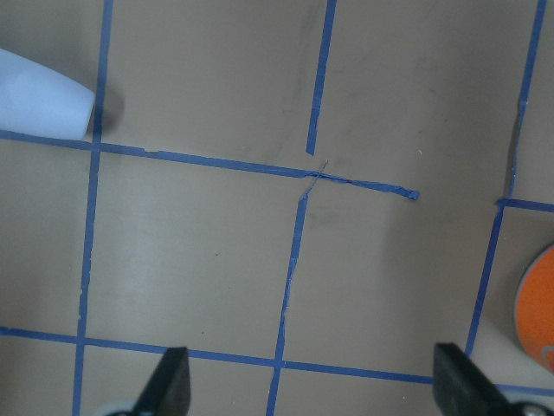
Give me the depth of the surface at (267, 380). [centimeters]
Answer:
About 50.5 cm
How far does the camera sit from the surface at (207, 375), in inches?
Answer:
About 19.8 in
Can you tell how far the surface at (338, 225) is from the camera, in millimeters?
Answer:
About 480 mm
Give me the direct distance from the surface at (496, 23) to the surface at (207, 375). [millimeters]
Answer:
About 538 mm
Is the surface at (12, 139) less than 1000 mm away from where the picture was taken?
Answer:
Yep
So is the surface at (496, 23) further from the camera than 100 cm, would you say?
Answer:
Nope
